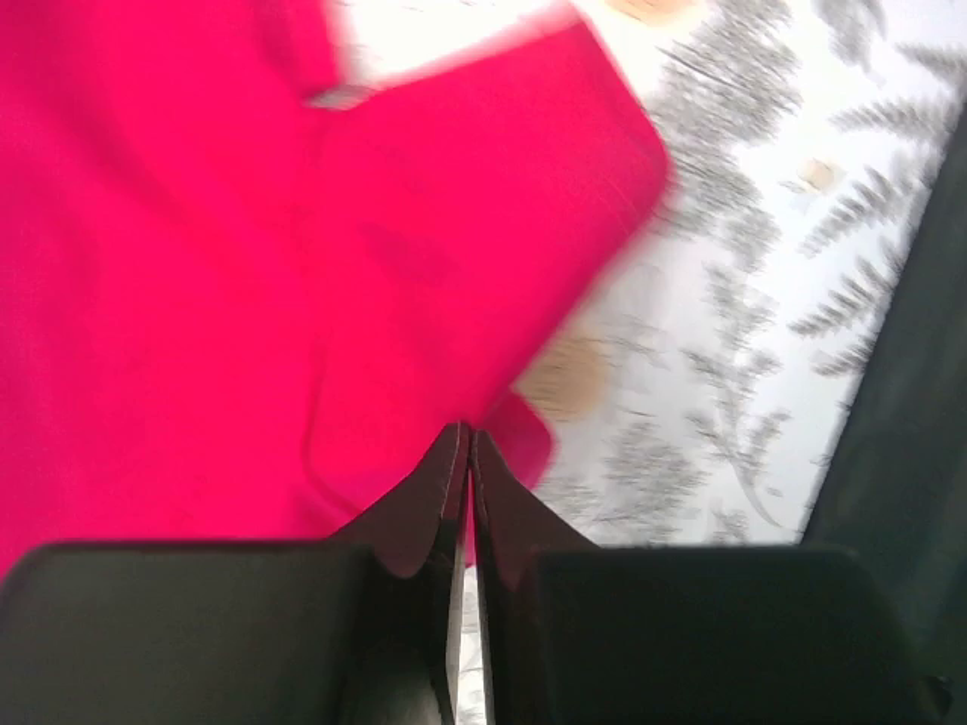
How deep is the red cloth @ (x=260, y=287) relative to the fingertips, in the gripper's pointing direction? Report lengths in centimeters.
About 8.6 centimeters.
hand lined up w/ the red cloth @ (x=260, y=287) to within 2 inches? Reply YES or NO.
NO.
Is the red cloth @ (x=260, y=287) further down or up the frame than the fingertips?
Up.
